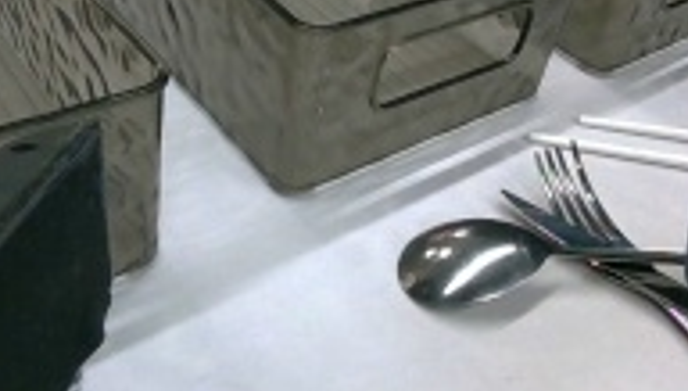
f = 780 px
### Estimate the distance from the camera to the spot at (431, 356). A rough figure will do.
Looks like 25cm.

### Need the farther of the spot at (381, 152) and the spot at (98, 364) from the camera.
The spot at (381, 152), I'd say.

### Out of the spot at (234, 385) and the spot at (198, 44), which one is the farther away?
The spot at (198, 44), I'd say.

